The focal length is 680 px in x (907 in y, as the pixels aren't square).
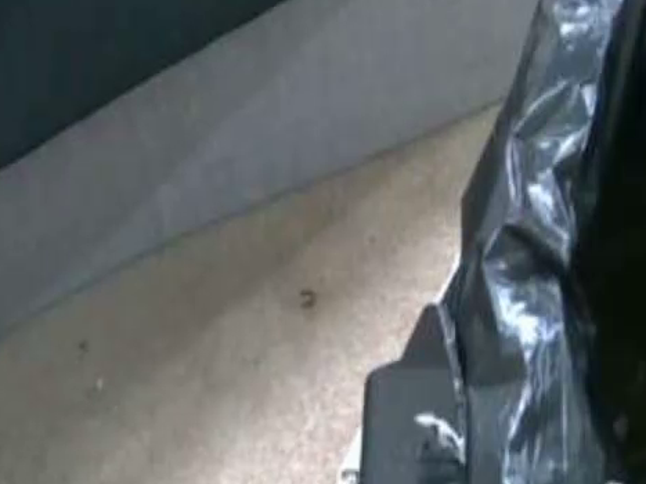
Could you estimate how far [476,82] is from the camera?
68.2 centimetres

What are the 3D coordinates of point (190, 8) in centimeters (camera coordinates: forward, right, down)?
(48.4, -8.9, -11.8)

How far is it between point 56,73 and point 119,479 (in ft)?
0.74

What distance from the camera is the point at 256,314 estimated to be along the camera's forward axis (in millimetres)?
593

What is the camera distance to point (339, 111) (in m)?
0.65

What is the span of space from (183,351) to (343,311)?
139 millimetres

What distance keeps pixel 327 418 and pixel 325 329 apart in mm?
69

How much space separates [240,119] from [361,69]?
0.379 feet

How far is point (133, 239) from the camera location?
629 mm

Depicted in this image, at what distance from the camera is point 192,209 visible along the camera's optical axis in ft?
2.10

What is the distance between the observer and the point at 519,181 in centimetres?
12.7

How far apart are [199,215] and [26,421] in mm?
199

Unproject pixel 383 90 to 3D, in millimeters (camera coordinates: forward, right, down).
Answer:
(650, 59, -106)

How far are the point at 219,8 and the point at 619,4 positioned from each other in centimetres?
38.9

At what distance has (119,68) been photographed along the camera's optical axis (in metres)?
0.48

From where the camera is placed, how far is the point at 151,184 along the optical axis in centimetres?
61.0

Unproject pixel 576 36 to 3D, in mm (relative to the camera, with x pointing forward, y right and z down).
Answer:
(139, 53, -32)

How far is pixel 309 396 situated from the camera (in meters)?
0.53
